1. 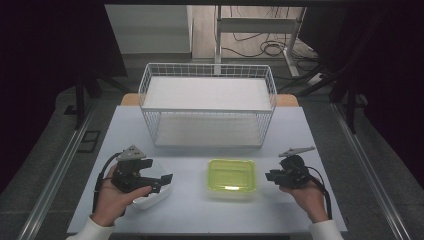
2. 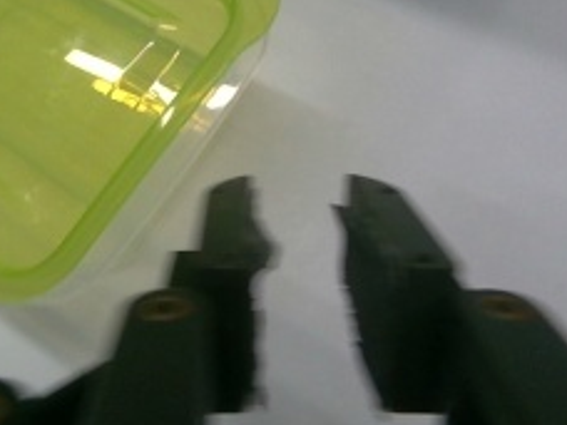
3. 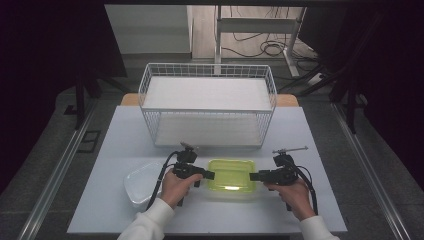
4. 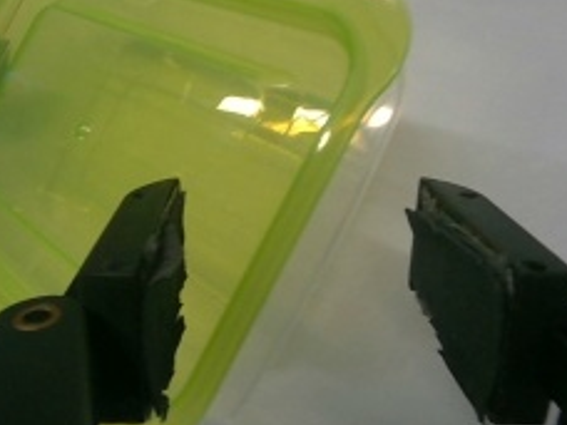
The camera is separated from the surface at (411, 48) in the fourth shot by 16.0 cm.
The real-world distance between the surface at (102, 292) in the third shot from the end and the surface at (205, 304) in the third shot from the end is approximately 11.3 cm.
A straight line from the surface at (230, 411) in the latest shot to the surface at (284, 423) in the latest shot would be 1.8 cm long.
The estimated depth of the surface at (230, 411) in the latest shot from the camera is 15.8 cm.
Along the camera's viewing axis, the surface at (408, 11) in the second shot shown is 18.8 cm out.
